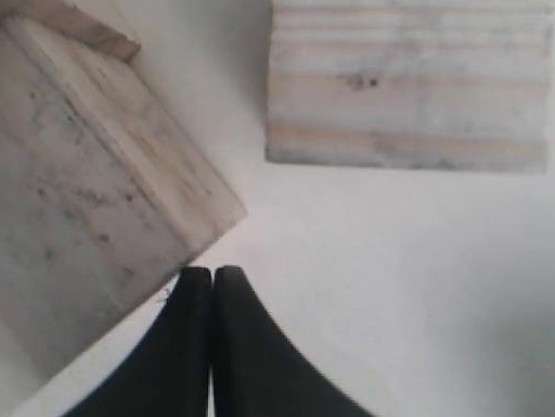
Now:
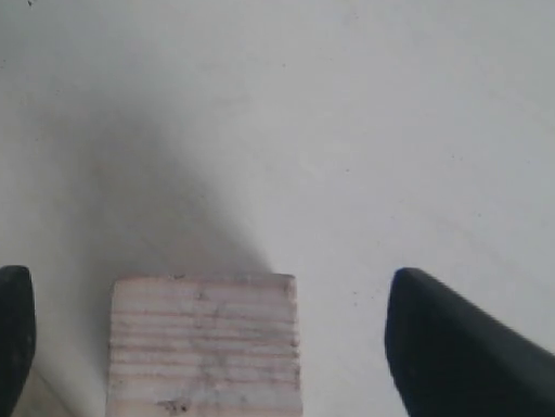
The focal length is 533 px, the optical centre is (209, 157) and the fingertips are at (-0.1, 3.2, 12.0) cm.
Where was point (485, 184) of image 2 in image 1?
out of view
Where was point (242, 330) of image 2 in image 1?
out of view
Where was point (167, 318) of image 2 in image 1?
out of view
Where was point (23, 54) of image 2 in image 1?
out of view
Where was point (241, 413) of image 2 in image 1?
[457, 87]
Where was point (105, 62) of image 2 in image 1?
out of view
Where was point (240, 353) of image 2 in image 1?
[461, 10]
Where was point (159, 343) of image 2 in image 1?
[343, 2]
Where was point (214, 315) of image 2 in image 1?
out of view
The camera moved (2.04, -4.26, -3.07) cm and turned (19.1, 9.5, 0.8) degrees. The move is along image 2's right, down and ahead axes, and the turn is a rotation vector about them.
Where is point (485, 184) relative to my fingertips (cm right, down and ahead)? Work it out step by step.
In image 1: out of view, so can't triangulate
Depth by eye ~ 19.5 cm
Right of the camera = (x - centre x) * depth / focal length = (485 - 209) * 19.5 / 533 = 10.1 cm
Down from the camera = (y - centre y) * depth / focal length = (184 - 157) * 19.5 / 533 = 1.0 cm
Offset = (right, down, depth) - fingertips = (10.1, 1.0, 19.5) - (-0.1, 3.2, 12.0) = (10.2, -2.2, 7.5) cm
Between the fingers? no
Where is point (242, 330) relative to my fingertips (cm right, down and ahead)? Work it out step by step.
In image 1: out of view, so can't triangulate
Depth by eye ~ 13.9 cm
Right of the camera = (x - centre x) * depth / focal length = (242 - 209) * 13.9 / 533 = 0.9 cm
Down from the camera = (y - centre y) * depth / focal length = (330 - 157) * 13.9 / 533 = 4.5 cm
Offset = (right, down, depth) - fingertips = (0.9, 4.5, 13.9) - (-0.1, 3.2, 12.0) = (1.0, 1.3, 1.9) cm
Between the fingers? no
